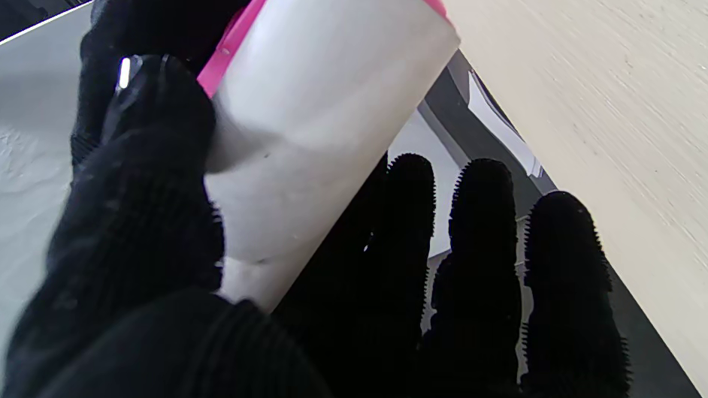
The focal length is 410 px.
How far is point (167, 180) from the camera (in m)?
0.069
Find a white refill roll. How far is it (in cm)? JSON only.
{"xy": [349, 45], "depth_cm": 9.0}
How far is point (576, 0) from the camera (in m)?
0.321
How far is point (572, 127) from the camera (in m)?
0.398
